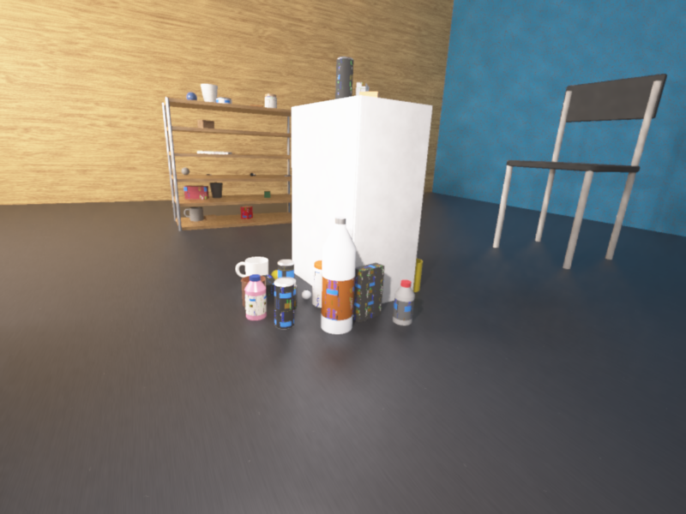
> Can you estimate how far the spot at (x=297, y=200) is from the box located at (x=368, y=291)? (Unit: m)
0.483 m.
> Which of the two, the spot at (x=462, y=273) or the box located at (x=368, y=291), is further from the camera?
The spot at (x=462, y=273).
> The can located at (x=344, y=77) — depth? (Unit: m)
1.065 m.
